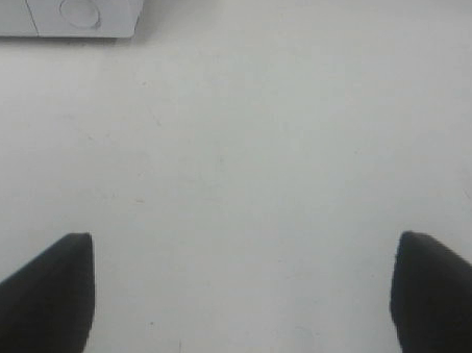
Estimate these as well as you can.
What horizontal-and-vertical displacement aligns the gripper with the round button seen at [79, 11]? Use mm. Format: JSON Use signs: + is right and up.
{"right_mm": -146, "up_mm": 6}
